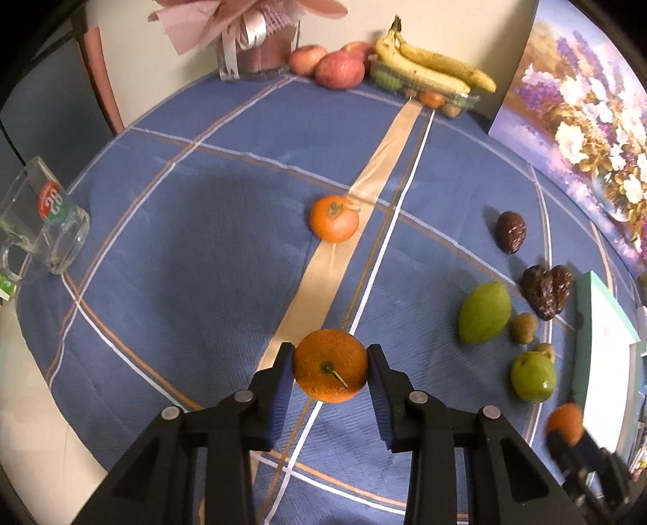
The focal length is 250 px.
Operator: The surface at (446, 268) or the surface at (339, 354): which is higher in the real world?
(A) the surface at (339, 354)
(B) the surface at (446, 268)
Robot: (A)
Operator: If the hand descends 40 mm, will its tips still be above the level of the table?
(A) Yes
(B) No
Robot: (B)
